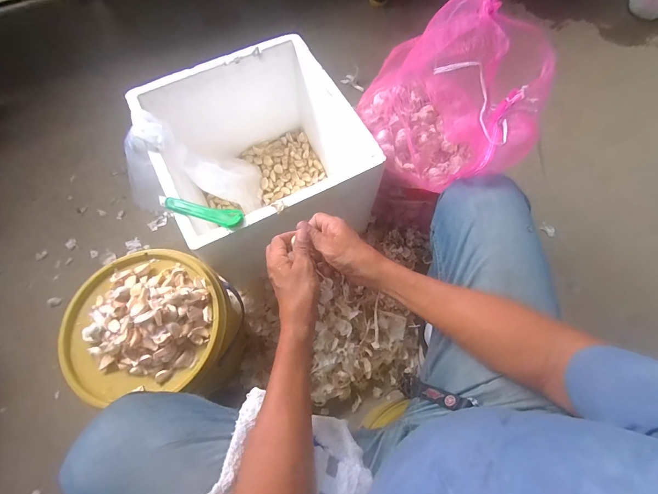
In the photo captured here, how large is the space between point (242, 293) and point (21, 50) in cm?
126.2

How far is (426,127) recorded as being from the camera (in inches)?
28.26

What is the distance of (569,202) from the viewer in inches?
41.58

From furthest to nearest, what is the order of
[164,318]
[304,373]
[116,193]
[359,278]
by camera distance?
[116,193], [164,318], [359,278], [304,373]

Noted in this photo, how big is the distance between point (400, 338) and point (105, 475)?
61.6cm

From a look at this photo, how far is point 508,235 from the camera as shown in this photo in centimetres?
44.9

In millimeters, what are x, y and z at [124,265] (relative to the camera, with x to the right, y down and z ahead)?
(-377, 34, 598)

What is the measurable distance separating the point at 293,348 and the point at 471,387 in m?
0.243

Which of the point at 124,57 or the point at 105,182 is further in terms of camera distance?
the point at 124,57

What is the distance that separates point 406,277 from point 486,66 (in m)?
0.317

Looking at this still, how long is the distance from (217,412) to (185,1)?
173.6 centimetres

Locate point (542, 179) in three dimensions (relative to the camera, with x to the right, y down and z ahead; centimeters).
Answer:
(71.9, -22.7, 109.6)

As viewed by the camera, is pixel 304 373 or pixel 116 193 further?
pixel 116 193

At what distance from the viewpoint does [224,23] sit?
5.008ft

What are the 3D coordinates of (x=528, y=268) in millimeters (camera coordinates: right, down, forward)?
(271, 29, 442)

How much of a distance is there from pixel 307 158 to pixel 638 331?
112.7 centimetres

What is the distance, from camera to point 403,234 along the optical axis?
35.81 inches

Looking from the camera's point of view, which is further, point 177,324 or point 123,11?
point 123,11

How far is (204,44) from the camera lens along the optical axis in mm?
1492

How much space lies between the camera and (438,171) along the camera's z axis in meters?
0.699

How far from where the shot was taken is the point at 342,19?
1468 millimetres

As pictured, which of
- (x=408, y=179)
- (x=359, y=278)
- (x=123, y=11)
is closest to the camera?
(x=359, y=278)

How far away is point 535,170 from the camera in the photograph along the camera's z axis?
1110 mm
